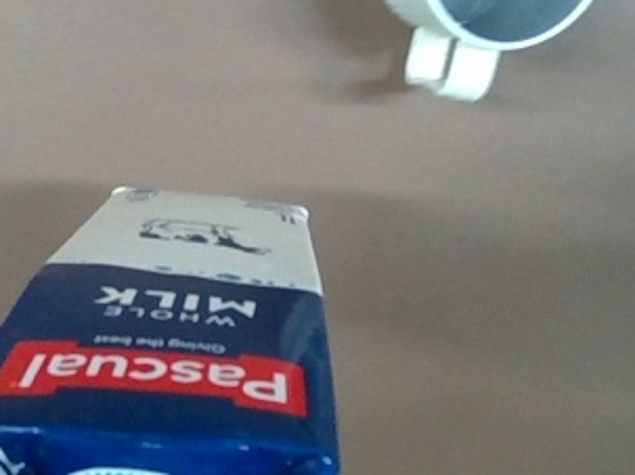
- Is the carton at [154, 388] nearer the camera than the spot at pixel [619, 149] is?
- Yep
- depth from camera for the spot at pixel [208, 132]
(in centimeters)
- About 44.7 centimeters
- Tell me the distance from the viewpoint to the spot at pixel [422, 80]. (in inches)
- About 16.7 inches
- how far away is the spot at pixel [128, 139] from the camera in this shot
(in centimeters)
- About 44.1 centimeters
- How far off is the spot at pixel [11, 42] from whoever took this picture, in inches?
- About 16.4 inches
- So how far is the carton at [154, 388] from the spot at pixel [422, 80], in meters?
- About 0.315 meters
